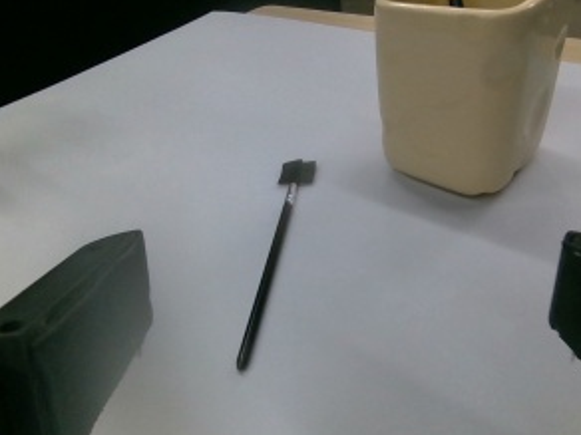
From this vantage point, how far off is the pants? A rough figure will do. I can't tell, because I don't see any pants.
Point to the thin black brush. (271,263)
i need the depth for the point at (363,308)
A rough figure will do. Maybe 0.21 m.
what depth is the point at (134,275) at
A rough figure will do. The point at (134,275) sits about 0.08 m away.
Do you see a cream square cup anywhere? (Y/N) Y
